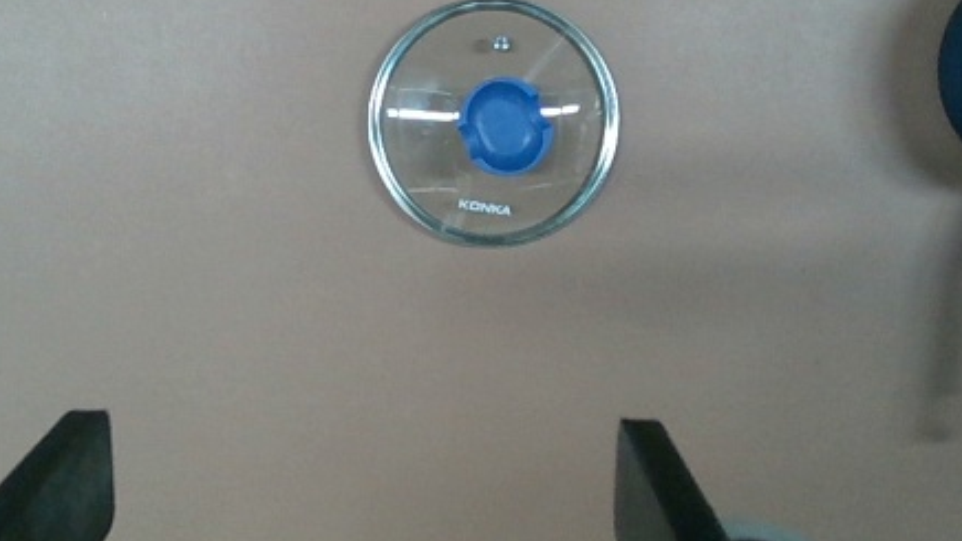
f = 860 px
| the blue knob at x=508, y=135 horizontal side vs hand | right |
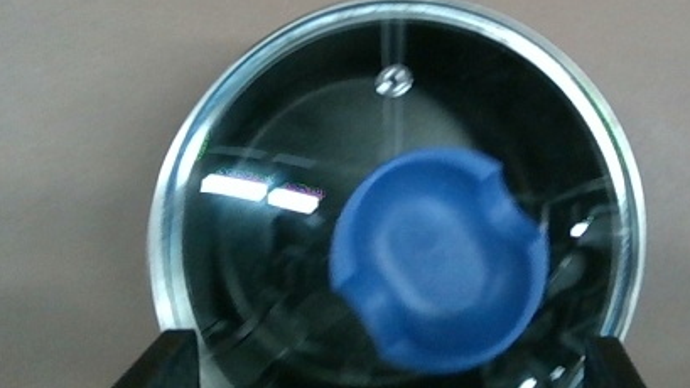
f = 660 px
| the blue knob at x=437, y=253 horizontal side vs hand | right |
